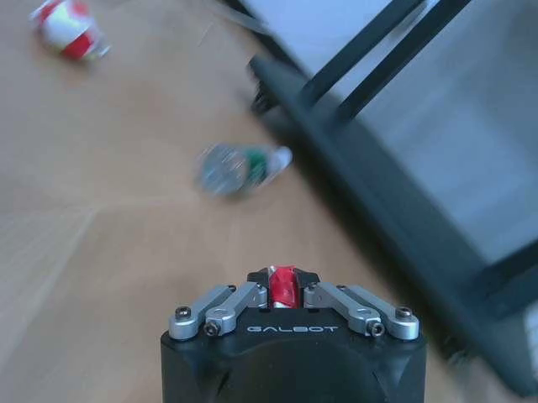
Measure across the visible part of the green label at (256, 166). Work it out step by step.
True size ≈ 4.7 cm
Edges: (255, 148), (257, 184)
Size in pixels = √((257 - 255)² + (184 - 148)²) = 36 px
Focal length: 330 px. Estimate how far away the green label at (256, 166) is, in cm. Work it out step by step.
Distance = focal length × true size / size in pixels = 330 × 4.7 / 36 = 43.1 cm
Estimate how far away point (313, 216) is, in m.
0.54
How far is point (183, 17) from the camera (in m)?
0.80
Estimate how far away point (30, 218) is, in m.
0.24
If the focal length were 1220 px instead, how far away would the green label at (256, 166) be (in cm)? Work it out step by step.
Distance = focal length × true size / size in pixels = 1220 × 4.7 / 36 = 159.3 cm
